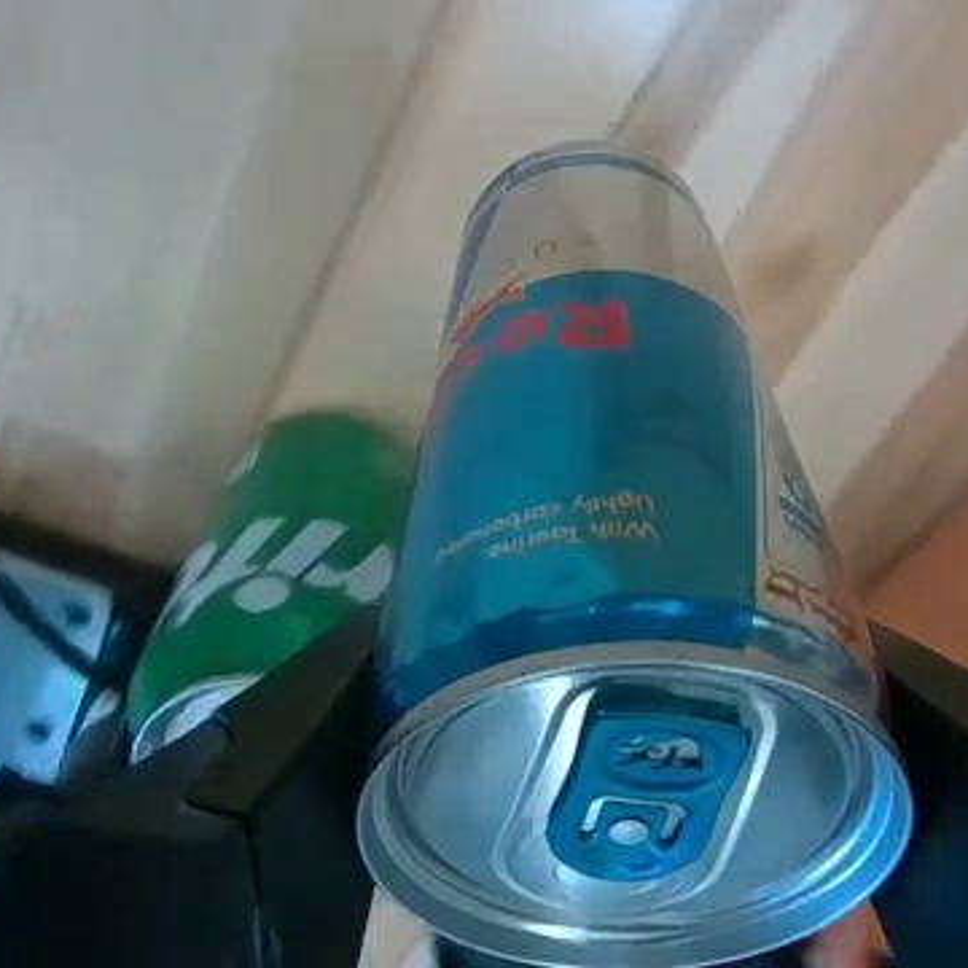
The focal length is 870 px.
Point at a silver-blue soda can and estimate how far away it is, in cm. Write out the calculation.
Pixel: (590, 455)
Opposite edges: (379, 627), (815, 507)
Size in the image = √((815 - 379)² + (627 - 507)²) = 452 px
Physical size ≈ 4.7 cm
Distance = focal length · physical size / size in the image = 870 · 4.7 / 452 = 9.0 cm
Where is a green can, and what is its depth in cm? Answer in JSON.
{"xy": [267, 579], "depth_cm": 19.9}
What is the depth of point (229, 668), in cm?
18.4
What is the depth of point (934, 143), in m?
0.25
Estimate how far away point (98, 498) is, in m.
0.28
